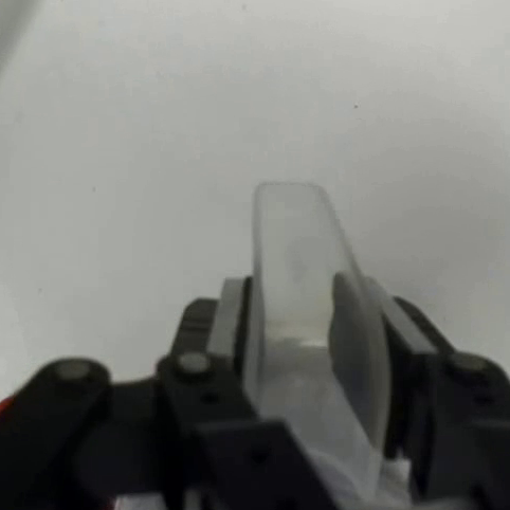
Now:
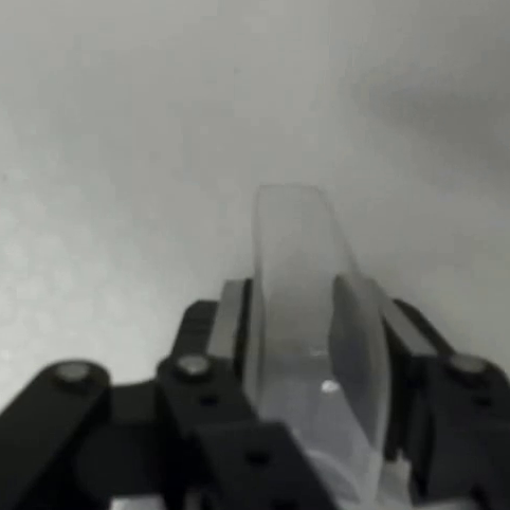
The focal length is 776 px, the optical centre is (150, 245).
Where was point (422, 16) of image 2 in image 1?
[358, 117]
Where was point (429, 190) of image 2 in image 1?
[359, 217]
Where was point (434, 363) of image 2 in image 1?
on the gripper
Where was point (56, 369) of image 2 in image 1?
on the gripper
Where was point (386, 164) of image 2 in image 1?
[335, 199]
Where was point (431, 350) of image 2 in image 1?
on the gripper
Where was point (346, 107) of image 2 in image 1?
[314, 164]
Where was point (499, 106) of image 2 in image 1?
[399, 171]
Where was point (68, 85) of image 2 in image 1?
[149, 136]
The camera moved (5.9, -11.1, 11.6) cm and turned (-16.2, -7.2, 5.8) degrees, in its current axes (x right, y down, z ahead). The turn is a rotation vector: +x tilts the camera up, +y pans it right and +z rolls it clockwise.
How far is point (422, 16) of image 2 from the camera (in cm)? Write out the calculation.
Same point in image 1: (358, 117)
Lens distortion: small
Without the rotation = (358, 117) rotated by (16.2, 7.2, -5.8) degrees = (466, -168)
Shift in y = -168 - 16 = -184 px
Pixels from centre = -168 - 245 = -413 px
Depth = (focal length × move down - pixels from centre × move ahead) / shift = (776 × (-11.1) - (-413) × 11.6) / (-184) = (-8613.6 - (-4790.8)) / (-184) = -3822.8 / (-184) = 20.8 cm
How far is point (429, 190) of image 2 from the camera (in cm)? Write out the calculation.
Same point in image 1: (359, 217)
Lens distortion: small
Without the rotation = (359, 217) rotated by (16.2, 7.2, -5.8) degrees = (468, -47)
Shift in y = -47 - 190 = -237 px
Pixels from centre = -47 - 245 = -292 px
Depth = (focal length × move down - pixels from centre × move ahead) / shift = (776 × (-11.1) - (-292) × 11.6) / (-237) = (-8613.6 - (-3387.2)) / (-237) = -5226.4 / (-237) = 22.1 cm
